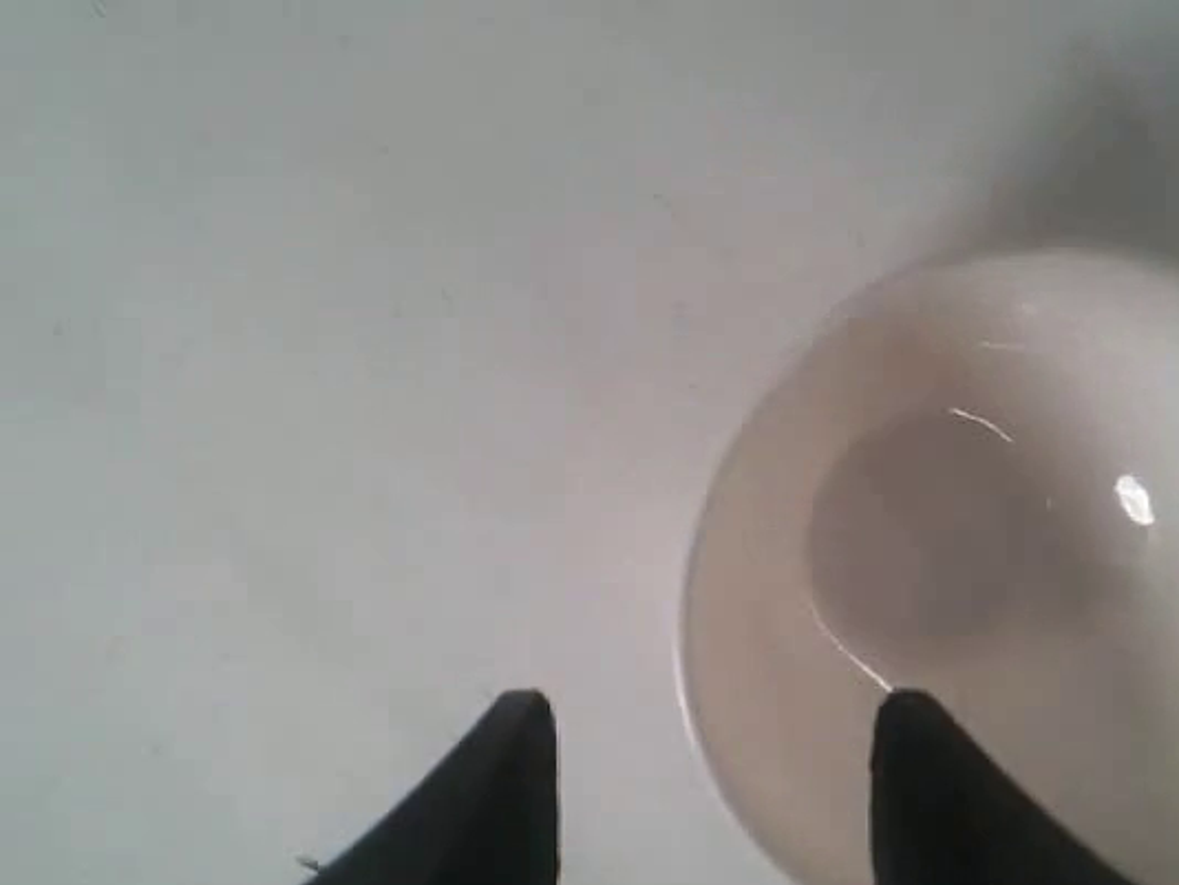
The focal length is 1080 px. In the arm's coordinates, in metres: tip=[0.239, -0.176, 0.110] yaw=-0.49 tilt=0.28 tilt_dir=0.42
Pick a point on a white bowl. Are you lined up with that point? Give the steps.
White bowl: at (1038, 574)
Where the gripper would land: (634, 584)
Error right in the picture ≈ 0.080 m
Error up in the picture ≈ -0.001 m
Picture right, in the arm's axes = (cos(yaw), sin(yaw)) = (cos(-0.49), sin(-0.49)) = (0.882, -0.471)
Picture up, in the arm's axes = (-sin(yaw), cos(yaw)) = (0.471, 0.882)
Move = error right × picture right + error up × picture up = 0.080 × (0.882, -0.471) + (-0.001) × (0.471, 0.882) = (0.070, -0.039) m
Goal = tip + move = (0.239, -0.176) + (0.070, -0.039) = (0.309, -0.215) m
Distance to move = √(0.070² + (-0.039)²) = 0.080 m
Lined up (within 0.02 m)? 0.080 ≥ 0.02, so no
